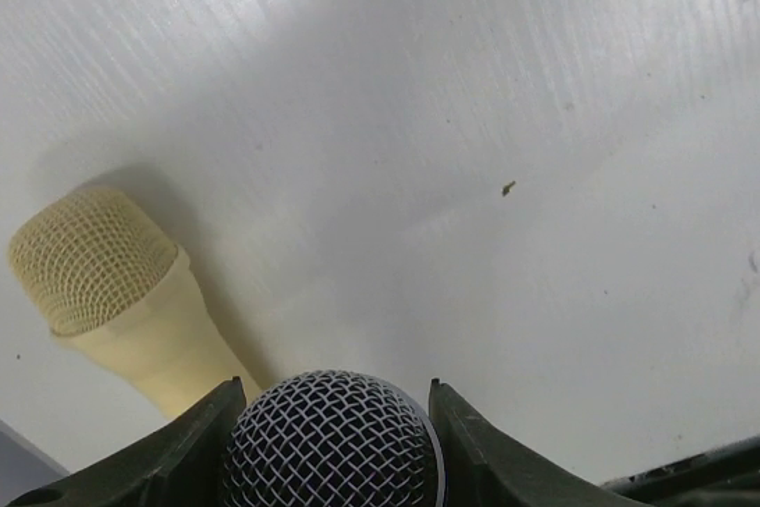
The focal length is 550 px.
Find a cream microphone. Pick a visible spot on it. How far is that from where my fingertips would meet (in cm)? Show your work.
Where the fingertips would meet: at (339, 395), depth ~ 14.9 cm
Cream microphone: at (113, 286), depth ~ 16.0 cm
Ahead = object depth - fingertip depth = 16.0 - 14.9 = 1.1 cm
Right of the fingertips ~ -6.7 cm
Down from the fingertips ~ -3.1 cm
Distance = sqrt(ahead**2 + right**2 + down**2) = sqrt(1.1**2 + (-6.7)**2 + (-3.1)**2) = 7.5 cm
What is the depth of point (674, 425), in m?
0.253
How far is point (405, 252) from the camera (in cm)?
20.0
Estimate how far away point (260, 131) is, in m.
0.174
